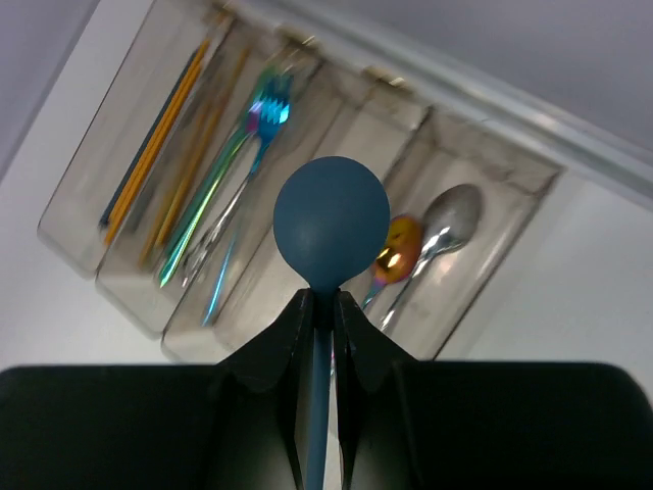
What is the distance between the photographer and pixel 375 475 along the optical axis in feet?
0.198

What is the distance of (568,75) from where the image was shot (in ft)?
0.884

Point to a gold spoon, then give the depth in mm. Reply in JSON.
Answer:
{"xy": [398, 254], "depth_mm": 270}

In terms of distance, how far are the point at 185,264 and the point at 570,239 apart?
0.965ft

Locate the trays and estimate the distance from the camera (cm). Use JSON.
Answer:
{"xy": [465, 267], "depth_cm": 27.4}

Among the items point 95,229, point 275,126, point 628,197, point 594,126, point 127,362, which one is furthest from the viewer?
point 95,229

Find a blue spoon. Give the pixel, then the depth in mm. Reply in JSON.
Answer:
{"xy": [332, 218], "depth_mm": 136}

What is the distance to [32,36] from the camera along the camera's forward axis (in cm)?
41.8

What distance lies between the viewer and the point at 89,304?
0.379 metres

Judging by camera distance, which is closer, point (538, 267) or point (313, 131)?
point (538, 267)

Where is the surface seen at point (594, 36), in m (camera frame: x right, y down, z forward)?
(0.178, -0.136, 0.261)

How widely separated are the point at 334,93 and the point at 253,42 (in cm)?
8.0

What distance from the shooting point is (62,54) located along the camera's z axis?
1.416 feet

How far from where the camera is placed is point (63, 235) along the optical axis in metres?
0.399

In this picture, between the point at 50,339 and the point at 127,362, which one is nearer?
the point at 127,362

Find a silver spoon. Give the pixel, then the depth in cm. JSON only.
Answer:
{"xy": [451, 216], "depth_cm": 27.6}

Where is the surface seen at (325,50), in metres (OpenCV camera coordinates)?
(0.003, -0.159, 0.330)

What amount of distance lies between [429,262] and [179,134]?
24.8 cm

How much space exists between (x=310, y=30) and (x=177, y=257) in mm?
228

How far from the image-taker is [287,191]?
0.140 metres

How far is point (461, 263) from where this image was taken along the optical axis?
27.5 centimetres
